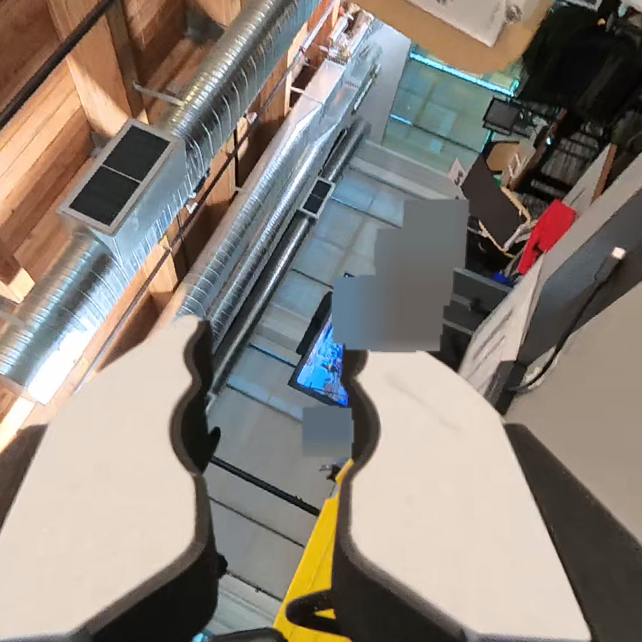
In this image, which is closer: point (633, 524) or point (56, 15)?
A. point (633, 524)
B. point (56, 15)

A. point (633, 524)

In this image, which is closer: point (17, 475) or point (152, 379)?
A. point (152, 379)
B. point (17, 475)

B. point (17, 475)

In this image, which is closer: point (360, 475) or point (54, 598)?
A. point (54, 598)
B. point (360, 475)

A. point (54, 598)

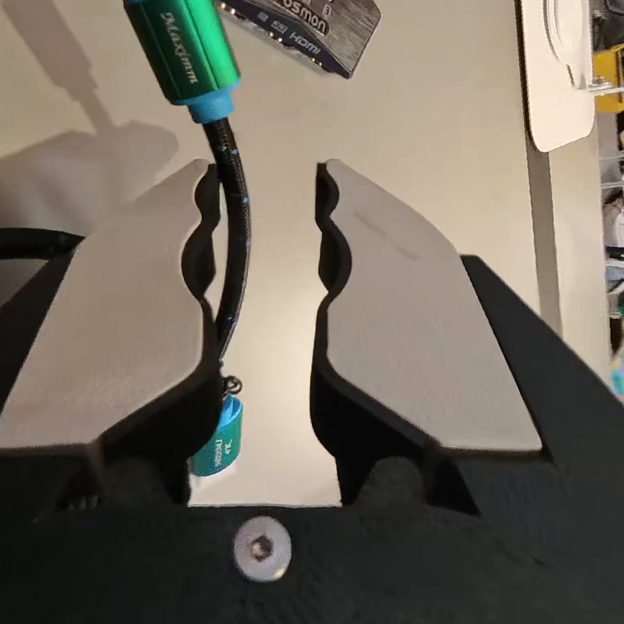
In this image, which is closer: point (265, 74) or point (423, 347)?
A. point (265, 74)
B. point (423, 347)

B. point (423, 347)

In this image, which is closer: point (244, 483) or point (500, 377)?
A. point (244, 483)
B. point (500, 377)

B. point (500, 377)

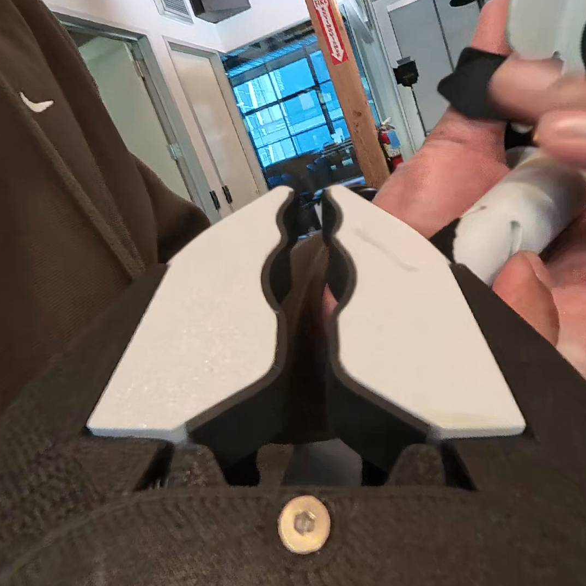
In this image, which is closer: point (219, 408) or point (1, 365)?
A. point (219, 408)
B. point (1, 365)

A. point (219, 408)

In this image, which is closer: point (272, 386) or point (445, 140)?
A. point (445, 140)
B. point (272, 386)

B. point (272, 386)

